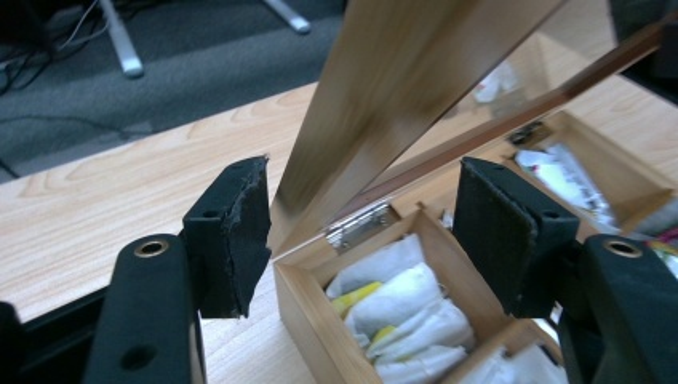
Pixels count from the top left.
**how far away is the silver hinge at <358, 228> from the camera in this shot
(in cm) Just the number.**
17.3

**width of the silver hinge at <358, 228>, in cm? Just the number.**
1.3

